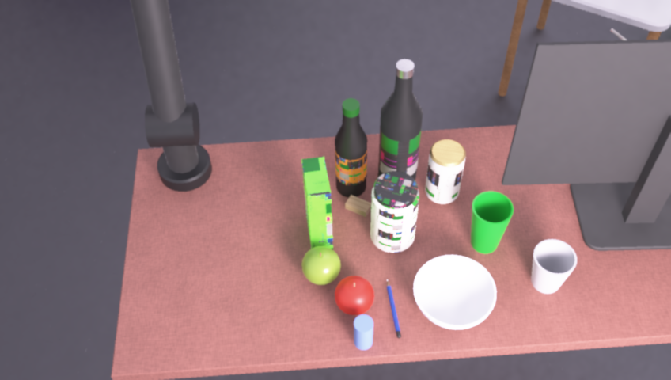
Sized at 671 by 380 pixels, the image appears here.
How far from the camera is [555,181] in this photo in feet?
4.41

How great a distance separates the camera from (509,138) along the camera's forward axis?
5.092ft

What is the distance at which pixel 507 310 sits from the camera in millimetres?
1312

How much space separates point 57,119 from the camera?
2.50 meters

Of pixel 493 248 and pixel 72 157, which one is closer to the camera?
pixel 493 248

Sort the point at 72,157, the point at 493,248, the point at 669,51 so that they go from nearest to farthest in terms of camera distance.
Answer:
1. the point at 669,51
2. the point at 493,248
3. the point at 72,157

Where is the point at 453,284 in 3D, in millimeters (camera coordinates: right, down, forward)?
(210, 169, 1340)

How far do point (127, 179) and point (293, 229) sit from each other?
3.559 ft

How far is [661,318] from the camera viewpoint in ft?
4.26

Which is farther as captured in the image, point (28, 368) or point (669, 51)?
point (28, 368)

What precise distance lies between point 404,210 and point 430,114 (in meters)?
1.25

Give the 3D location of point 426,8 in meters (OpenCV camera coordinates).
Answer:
(0.340, -0.681, 2.812)

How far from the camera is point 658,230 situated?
1.40m

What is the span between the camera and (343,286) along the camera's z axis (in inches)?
50.41

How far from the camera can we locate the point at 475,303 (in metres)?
1.31

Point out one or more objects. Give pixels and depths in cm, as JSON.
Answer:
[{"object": "jar", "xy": [394, 211], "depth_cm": 128.4}, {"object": "box", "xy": [317, 202], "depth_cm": 126.7}]

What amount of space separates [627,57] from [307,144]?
26.38 inches

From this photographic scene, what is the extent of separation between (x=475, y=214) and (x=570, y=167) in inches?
7.44
